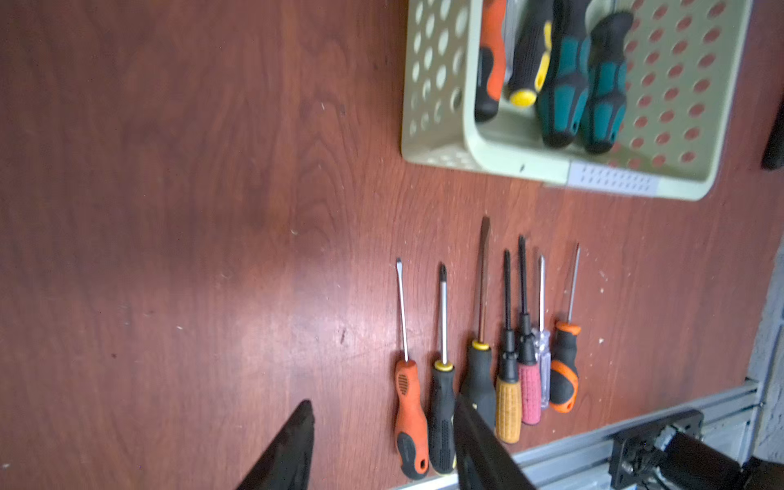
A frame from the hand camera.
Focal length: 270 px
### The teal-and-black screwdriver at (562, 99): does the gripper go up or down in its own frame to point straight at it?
The gripper should go up.

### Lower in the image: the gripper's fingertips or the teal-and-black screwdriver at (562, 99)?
The gripper's fingertips are lower in the image.

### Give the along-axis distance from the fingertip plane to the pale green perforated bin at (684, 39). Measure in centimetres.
About 18.1 centimetres, forward only.

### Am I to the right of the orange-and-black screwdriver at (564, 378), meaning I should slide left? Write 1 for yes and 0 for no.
0

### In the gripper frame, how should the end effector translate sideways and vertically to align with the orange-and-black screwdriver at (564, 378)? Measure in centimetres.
It's 16.8 centimetres right and 13.3 centimetres down.

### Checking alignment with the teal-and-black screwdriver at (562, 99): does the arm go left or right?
I'd say right.

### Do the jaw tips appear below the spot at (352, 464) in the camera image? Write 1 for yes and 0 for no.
0.

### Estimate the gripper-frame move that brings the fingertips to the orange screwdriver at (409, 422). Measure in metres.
Move the gripper 0.016 metres right, 0.113 metres down and 0.066 metres forward.

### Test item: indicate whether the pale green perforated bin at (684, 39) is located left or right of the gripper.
Right, no doubt.

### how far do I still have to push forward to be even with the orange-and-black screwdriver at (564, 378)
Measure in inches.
Looks like 4.6 inches.

